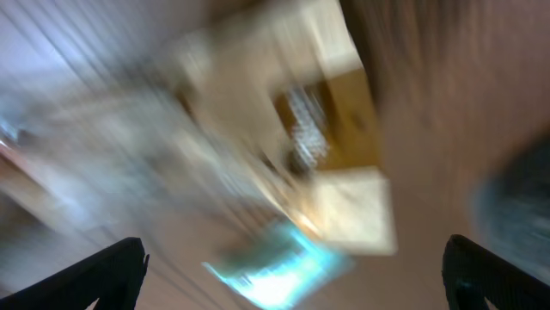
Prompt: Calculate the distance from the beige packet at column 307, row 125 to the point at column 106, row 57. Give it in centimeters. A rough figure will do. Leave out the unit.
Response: 12

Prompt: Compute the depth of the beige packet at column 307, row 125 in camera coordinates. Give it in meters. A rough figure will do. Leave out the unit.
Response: 0.17

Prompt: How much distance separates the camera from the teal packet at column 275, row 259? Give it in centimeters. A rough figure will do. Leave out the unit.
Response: 23

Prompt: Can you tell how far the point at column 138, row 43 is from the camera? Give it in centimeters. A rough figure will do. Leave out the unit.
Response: 16

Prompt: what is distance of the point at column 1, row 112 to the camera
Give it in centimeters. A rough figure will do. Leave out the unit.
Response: 16

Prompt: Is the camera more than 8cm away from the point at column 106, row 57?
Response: Yes.

